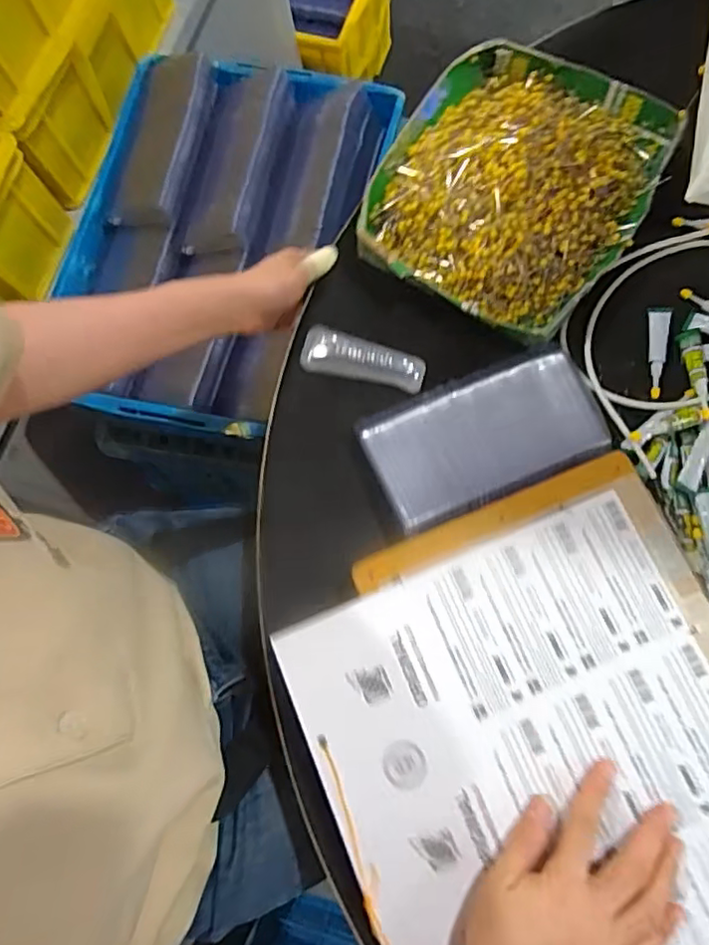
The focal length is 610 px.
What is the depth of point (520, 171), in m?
0.536
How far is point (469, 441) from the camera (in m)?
0.492
